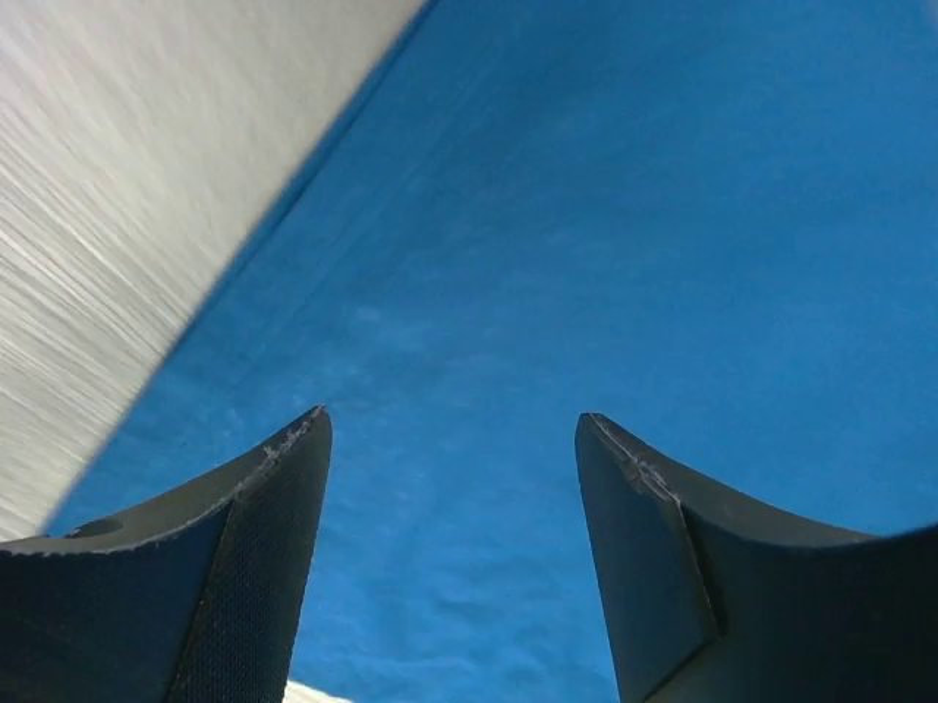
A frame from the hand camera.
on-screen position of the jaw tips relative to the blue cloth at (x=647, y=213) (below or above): below
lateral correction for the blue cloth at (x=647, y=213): right
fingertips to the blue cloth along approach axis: 95 mm
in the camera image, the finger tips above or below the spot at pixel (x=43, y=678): above
